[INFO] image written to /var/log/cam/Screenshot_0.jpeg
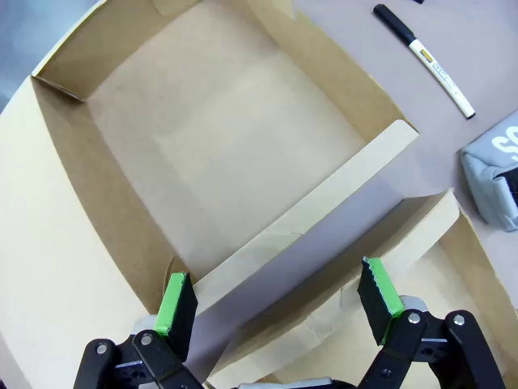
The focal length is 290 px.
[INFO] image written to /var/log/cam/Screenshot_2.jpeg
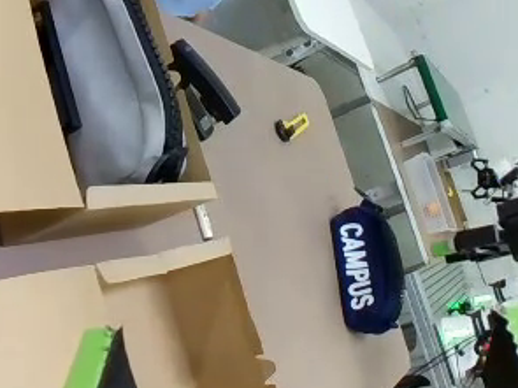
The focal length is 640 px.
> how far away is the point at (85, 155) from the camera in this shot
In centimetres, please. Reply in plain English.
The camera is 48.7 centimeters from the point at (85, 155).
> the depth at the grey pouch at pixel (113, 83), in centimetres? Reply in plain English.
Maybe 48.9 centimeters.
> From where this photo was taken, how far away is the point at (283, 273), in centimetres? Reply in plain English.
Roughly 83.3 centimeters.
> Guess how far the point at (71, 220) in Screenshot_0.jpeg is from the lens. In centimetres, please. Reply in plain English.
Depth: 16.9 centimeters.
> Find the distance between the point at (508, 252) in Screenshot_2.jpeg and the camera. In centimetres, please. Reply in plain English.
Somewhere near 88.5 centimeters.
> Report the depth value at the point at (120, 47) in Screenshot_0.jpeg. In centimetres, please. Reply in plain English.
Around 24.1 centimeters.
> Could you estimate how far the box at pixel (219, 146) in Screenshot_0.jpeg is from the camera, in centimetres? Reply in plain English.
It's about 24.9 centimeters away.
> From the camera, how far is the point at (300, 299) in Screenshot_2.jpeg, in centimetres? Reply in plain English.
85.3 centimeters from the camera.
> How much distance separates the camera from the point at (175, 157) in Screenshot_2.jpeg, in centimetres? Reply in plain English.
Roughly 52.4 centimeters.
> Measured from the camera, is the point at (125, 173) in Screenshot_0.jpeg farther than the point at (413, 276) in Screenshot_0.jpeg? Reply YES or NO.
YES
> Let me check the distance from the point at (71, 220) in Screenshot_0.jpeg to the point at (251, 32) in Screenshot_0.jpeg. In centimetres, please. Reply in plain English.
Best guess: 22.7 centimeters.
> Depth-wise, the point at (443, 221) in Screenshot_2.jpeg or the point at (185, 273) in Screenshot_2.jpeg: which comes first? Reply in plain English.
The point at (185, 273) in Screenshot_2.jpeg is closer to the camera.
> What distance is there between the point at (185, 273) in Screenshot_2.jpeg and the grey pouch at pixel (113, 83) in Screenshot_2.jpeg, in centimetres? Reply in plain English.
The distance is about 19.4 centimeters.
